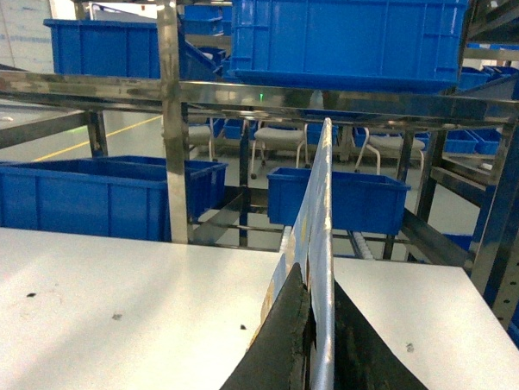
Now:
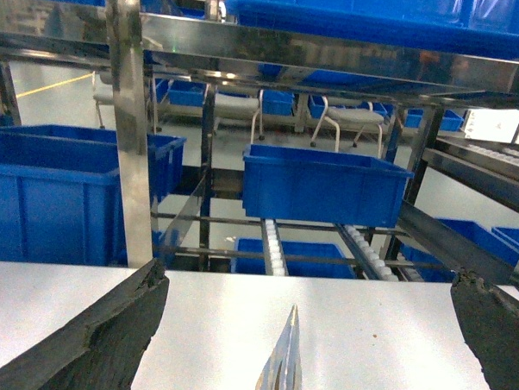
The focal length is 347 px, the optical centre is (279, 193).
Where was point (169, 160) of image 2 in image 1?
[212, 180]
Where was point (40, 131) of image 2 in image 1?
[121, 159]
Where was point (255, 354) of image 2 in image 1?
[244, 292]
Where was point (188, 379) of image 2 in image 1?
[199, 300]
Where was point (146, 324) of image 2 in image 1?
on the gripper
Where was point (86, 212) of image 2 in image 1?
[147, 207]
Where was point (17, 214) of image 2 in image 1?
[106, 208]
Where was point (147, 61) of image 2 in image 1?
[184, 109]
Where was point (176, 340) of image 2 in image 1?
[195, 281]
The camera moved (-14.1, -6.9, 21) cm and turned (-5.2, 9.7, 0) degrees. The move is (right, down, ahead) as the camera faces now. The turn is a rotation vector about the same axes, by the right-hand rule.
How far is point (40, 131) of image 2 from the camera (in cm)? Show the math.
Same point in image 1: (121, 159)
Lens distortion: small
Without the rotation = (121, 159) rotated by (5.2, -9.7, 0) degrees = (40, 122)
Disparity in y = 122 - 131 = -9 px, too small to triangulate
Depth ~ 109.8 cm
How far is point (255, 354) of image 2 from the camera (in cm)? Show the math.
Same point in image 1: (244, 292)
Lens distortion: small
Without the rotation = (244, 292) rotated by (5.2, -9.7, 0) degrees = (184, 261)
Disparity in y = 261 - 354 = -93 px
Pixels from centre = 261 - 193 = 68 px
Depth = (focal length * move down - pixels from centre * move ahead) / disparity = (347 * (-6.9) - 68 * 21) / (-93) = (-2394.3 - 1428) / (-93) = -3822.3 / (-93) = 41.1 cm
